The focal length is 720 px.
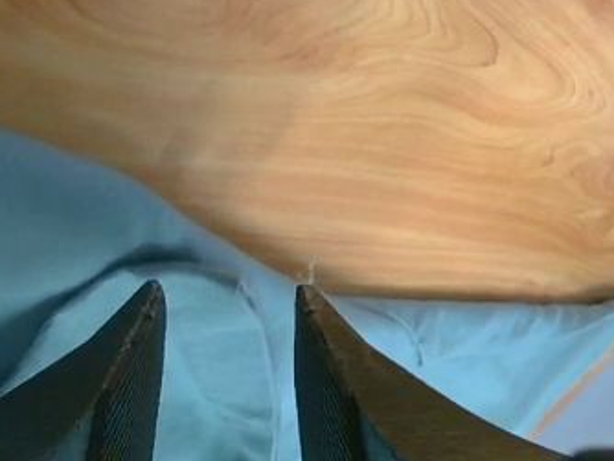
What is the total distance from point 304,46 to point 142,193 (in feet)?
0.157

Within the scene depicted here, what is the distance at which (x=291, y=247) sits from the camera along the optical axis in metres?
0.210

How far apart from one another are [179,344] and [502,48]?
0.124 m

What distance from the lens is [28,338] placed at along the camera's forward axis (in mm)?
153

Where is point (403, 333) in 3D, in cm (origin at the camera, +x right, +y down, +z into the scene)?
(3.6, 3.9, 28.0)

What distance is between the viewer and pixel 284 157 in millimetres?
179

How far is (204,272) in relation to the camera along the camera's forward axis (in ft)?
0.565

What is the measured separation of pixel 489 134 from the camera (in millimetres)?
241

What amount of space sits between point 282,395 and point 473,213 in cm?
9.8

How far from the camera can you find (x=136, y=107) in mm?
139

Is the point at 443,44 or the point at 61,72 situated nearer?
the point at 61,72

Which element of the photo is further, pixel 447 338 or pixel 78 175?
pixel 447 338

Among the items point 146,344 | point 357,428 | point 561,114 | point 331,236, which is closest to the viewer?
point 357,428

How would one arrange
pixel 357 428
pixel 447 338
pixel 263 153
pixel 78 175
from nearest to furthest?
pixel 357 428 < pixel 78 175 < pixel 263 153 < pixel 447 338

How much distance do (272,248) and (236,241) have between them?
1.6cm

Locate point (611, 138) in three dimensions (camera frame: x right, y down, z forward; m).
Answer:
(0.126, -0.039, 0.311)

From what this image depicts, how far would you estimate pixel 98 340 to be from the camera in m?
0.108

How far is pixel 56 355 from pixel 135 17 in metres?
0.078

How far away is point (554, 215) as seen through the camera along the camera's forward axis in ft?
1.085

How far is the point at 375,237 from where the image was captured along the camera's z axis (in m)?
0.239

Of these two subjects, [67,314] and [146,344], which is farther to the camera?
[67,314]

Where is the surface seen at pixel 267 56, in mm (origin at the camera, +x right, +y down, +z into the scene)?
(-9, -37, 152)

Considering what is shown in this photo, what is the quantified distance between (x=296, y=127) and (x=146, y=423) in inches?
3.41
